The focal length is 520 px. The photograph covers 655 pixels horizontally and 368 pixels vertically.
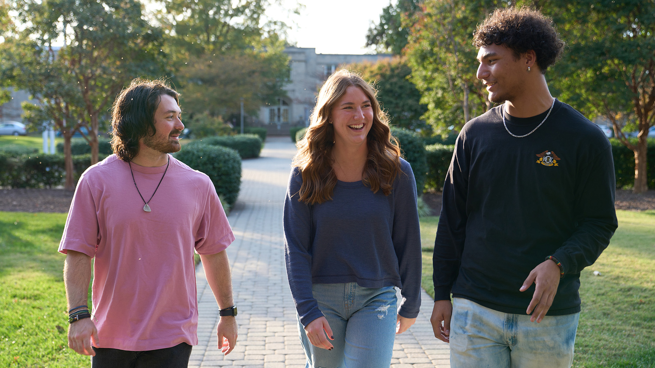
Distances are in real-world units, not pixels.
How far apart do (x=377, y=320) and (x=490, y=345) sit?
51cm

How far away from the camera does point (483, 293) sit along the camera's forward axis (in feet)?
7.51

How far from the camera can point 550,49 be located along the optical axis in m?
2.26

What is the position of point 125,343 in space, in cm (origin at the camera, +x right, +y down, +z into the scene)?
(-87, 69, 225)

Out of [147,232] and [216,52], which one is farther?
[216,52]

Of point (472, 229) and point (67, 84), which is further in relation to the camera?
point (67, 84)

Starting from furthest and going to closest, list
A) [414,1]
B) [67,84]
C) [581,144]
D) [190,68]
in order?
[414,1]
[190,68]
[67,84]
[581,144]

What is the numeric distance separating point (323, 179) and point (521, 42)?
107cm

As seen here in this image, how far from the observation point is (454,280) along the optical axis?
253 cm

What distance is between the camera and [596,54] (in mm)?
13174

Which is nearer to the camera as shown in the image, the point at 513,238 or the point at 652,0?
the point at 513,238

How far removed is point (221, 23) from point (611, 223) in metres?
40.5

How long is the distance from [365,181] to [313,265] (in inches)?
19.1

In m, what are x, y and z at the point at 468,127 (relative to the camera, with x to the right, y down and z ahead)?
(0.68, -0.27, 2.54)

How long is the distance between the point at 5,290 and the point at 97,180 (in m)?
4.87

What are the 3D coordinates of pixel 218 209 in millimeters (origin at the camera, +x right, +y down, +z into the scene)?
(-547, 130, 2631)

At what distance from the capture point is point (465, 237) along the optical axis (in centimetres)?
249

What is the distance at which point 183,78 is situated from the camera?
29.4 m

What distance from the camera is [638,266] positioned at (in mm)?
7510

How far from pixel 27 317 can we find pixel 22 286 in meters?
1.22

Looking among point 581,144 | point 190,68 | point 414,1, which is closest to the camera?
point 581,144

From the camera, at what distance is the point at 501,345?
228 centimetres

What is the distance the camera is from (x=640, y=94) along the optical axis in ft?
49.9
